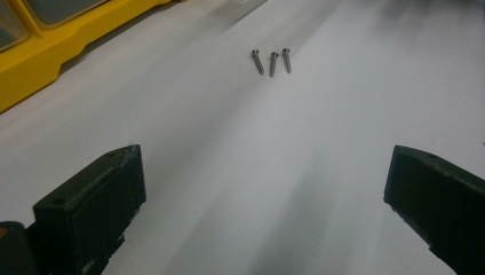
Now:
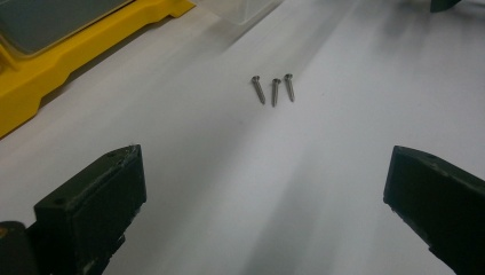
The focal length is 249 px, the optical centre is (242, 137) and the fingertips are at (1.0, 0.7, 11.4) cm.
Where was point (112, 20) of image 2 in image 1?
out of view
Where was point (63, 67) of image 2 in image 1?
[80, 38]
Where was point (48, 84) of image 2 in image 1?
[67, 52]
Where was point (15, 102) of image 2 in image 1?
[38, 65]
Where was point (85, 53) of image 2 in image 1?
[100, 26]
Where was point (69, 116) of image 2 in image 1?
[85, 81]
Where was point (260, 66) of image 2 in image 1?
[259, 42]
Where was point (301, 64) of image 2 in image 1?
[298, 42]
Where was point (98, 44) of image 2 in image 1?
[112, 19]
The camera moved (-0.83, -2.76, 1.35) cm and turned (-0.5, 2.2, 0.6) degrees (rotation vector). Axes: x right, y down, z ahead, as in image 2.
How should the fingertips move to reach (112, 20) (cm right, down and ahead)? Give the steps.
Match in image 1: out of view, so can't triangulate
Estimated depth: about 18.4 cm
Right of the camera: about -9.7 cm
Down from the camera: about -8.8 cm
From the fingertips = (right, down, depth) - fingertips = (-9.7, -8.8, 18.4) - (1.0, 0.7, 11.4) = (-10.7, -9.5, 7.0) cm
If I closed now, would that point be between the fingertips? no
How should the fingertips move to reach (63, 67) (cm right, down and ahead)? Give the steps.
Match in image 1: (80, 38)
Lens distortion: small
With the camera's turn undone = (80, 38) rotated by (0.5, -2.2, -0.6) degrees = (64, 35)
Shift in y = 35 - 67 = -32 px
Pixels from centre = 35 - 137 = -102 px
Depth = (focal length * move down - pixels from centre * move ahead) / shift = (249 * (-2.76) - (-102) * 1.35) / (-32) = (-687.24 - (-137.7)) / (-32) = -549.54 / (-32) = 17.2 cm
Right of the camera = (x - centre x) * depth / focal length = (63 - 242) * 17.2 / 249 = -12.4 cm
Down from the camera = (y - centre y) * depth / focal length = (67 - 137) * 17.2 / 249 = -4.8 cm
From the fingertips = (right, down, depth) - fingertips = (-12.4, -4.8, 17.2) - (1.0, 0.7, 11.4) = (-13.4, -5.5, 5.8) cm
If I closed now, would that point be between the fingertips? no
